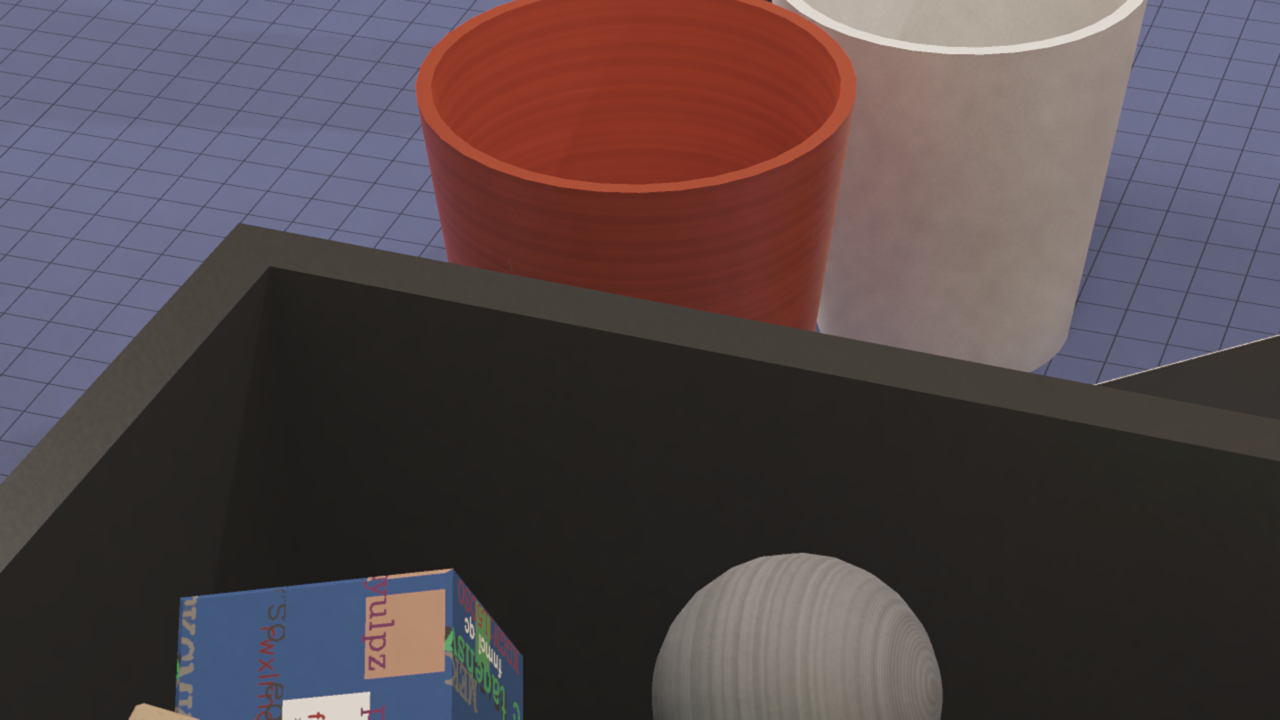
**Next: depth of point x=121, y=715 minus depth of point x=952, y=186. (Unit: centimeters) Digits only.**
-17

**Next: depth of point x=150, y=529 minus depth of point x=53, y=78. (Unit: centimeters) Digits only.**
-33

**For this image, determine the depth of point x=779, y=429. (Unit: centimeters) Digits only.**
55

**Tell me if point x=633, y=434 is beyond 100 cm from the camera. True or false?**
False

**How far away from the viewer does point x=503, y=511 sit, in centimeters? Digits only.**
58

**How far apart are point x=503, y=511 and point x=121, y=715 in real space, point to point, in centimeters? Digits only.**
8

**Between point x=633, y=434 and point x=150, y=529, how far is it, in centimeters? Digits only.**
8

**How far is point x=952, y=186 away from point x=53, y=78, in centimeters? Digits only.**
27

